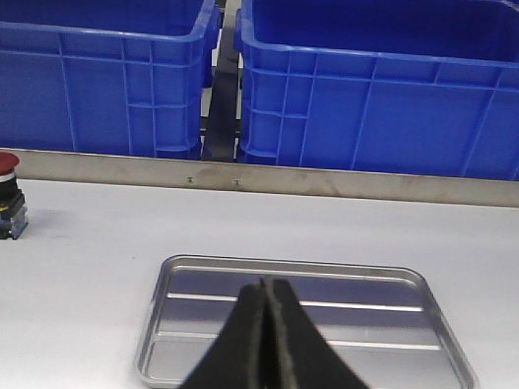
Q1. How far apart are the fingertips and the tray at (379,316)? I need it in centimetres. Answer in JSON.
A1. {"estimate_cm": 31.6}

